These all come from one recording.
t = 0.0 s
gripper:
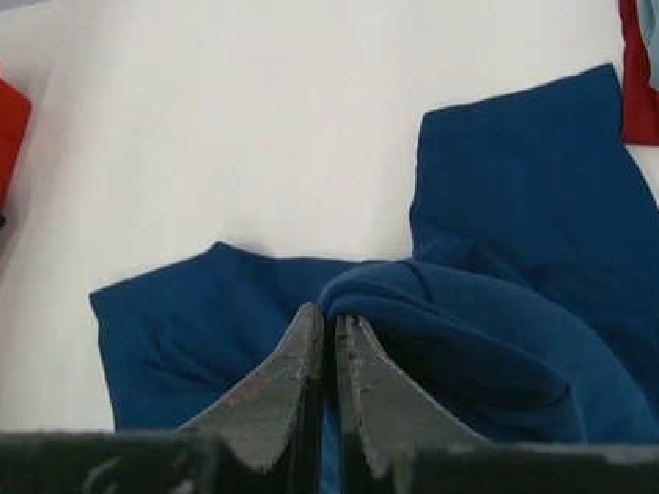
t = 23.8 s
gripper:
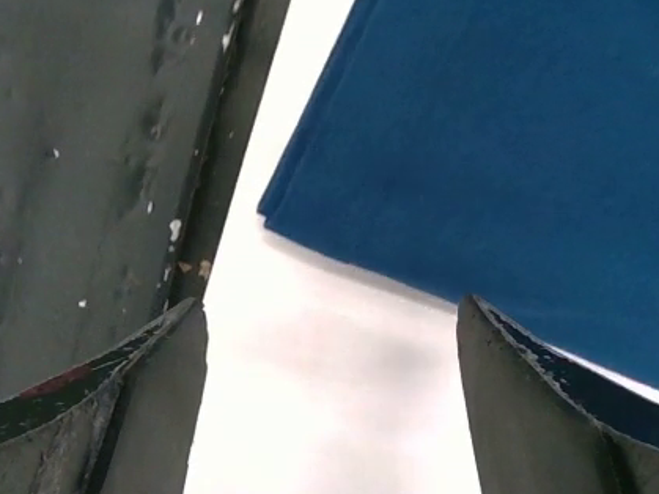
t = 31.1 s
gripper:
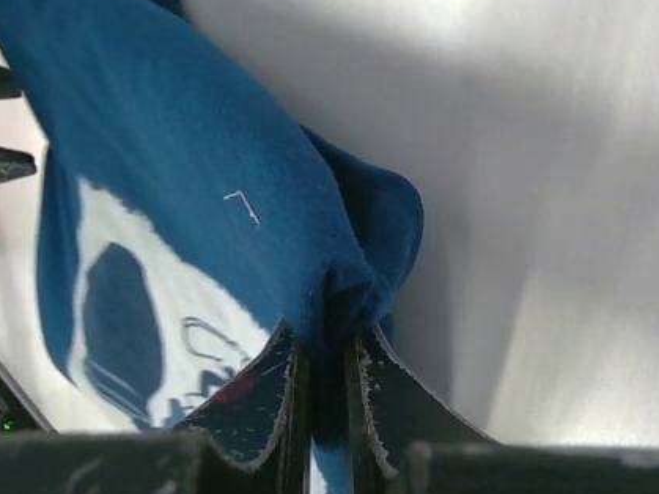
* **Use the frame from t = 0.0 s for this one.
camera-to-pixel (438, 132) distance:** 20.5 inches
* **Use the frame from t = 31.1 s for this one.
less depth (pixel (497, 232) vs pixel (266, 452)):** pixel (266, 452)
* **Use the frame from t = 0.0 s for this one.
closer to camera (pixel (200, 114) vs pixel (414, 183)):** pixel (414, 183)
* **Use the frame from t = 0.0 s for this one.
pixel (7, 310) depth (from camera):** 26.2 inches
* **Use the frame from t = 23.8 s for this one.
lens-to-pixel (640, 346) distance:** 7.7 inches
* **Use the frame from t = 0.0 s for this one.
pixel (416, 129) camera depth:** 21.0 inches
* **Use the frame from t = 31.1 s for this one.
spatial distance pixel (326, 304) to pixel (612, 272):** 2.5 inches
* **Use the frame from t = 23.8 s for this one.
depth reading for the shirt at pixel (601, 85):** 7.0 inches
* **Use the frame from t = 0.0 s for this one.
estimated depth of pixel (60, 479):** 1.3 inches
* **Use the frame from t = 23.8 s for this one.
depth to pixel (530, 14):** 6.7 inches
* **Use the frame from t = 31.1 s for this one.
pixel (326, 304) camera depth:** 4.9 inches
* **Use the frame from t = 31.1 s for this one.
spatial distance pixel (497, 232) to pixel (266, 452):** 4.1 inches
